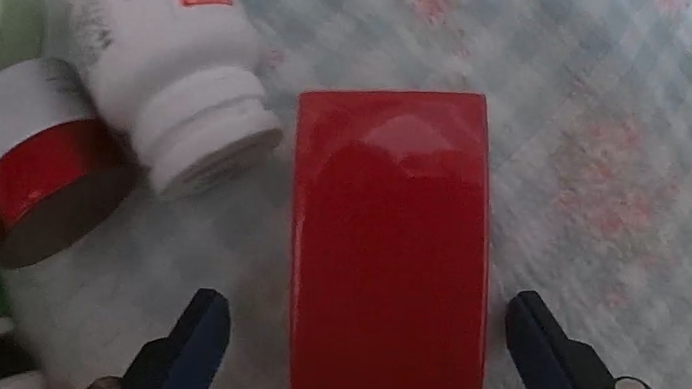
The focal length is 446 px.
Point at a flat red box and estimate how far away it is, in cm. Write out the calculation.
Location: (390, 290)
Opposite edges: (290, 310), (487, 312)
Size in the image = sqrt((487 - 290)^2 + (312 - 310)^2) = 197 px
True size ≈ 3.9 cm
Distance = focal length * true size / size in the image = 446 * 3.9 / 197 = 8.8 cm
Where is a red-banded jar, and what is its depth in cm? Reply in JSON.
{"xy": [36, 159], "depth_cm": 7.7}
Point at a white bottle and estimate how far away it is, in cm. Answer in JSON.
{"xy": [160, 27], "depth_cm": 8.5}
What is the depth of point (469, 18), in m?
0.116
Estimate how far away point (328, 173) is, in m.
0.087
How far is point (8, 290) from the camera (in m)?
0.103
